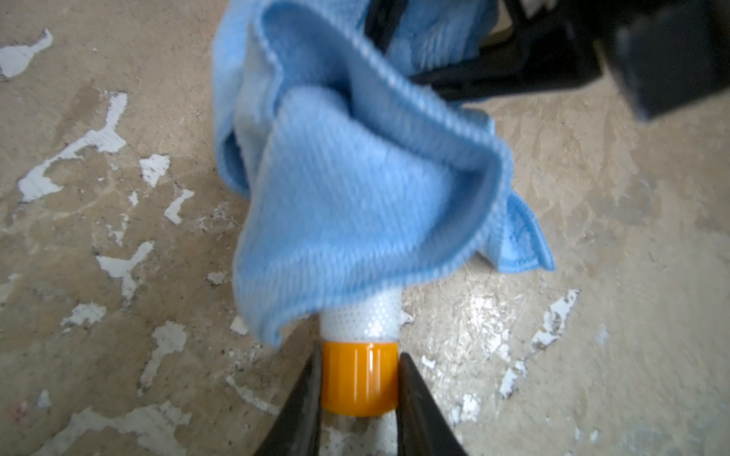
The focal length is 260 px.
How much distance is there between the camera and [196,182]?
0.399 feet

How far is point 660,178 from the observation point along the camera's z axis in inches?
5.65

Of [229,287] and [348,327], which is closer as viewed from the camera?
[348,327]

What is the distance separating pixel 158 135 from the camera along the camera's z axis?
0.126 meters

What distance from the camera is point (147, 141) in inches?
4.93

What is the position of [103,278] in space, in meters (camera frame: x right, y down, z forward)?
(-0.110, 0.022, 0.108)

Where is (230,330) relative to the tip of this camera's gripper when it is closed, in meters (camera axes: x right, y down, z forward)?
(-0.055, -0.009, 0.011)

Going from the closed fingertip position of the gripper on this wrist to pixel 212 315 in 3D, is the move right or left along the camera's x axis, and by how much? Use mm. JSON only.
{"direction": "left", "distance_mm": 63}

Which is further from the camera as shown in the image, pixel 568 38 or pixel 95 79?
pixel 95 79

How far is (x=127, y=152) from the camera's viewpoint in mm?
123

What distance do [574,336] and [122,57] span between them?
263 millimetres

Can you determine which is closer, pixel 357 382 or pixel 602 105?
pixel 357 382

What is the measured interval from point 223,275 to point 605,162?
20.7cm

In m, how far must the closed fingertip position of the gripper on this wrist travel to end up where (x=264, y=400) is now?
0.042

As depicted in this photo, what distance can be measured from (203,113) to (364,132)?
0.113 metres

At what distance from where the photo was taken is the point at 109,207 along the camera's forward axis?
0.379ft

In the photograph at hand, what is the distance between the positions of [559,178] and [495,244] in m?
0.062

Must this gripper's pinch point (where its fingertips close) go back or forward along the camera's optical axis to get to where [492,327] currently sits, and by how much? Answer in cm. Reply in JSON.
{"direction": "forward", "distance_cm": 2.0}

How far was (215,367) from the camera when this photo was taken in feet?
0.336

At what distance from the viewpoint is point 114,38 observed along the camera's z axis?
13.9 centimetres

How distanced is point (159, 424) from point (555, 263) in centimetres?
18.1

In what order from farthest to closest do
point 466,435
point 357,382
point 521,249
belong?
point 521,249 → point 466,435 → point 357,382

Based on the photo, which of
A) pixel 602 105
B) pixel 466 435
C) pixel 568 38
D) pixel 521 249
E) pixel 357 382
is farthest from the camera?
pixel 602 105

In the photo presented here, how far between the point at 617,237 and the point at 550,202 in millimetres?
38

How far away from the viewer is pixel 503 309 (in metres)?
0.117

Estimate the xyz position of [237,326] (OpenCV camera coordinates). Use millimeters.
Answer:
(-52, 40, 107)

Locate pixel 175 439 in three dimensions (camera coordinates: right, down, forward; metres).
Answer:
(-0.070, 0.075, 0.095)
